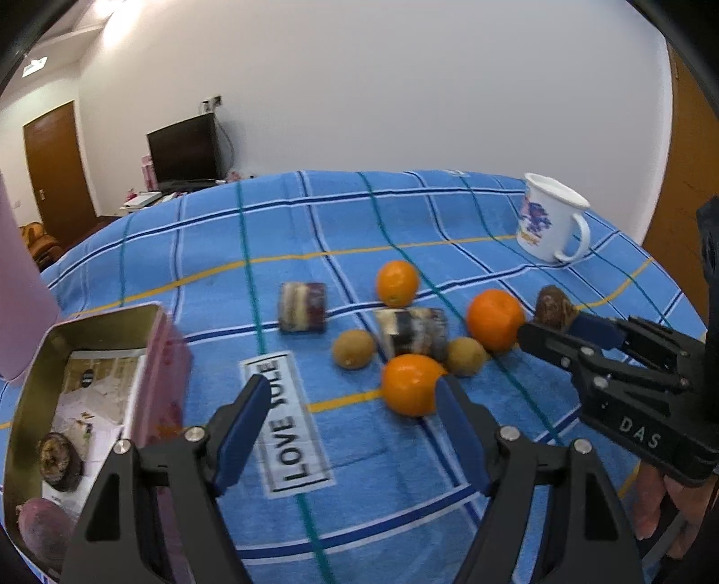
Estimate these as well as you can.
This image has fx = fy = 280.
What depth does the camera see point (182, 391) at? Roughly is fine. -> Approx. 0.15 m
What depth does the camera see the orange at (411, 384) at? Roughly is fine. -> Approx. 0.14 m
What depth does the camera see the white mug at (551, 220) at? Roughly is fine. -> Approx. 0.26 m
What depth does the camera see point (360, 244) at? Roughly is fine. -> Approx. 0.29 m
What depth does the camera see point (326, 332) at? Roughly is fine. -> Approx. 0.20 m
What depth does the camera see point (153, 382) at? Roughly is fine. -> Approx. 0.12 m
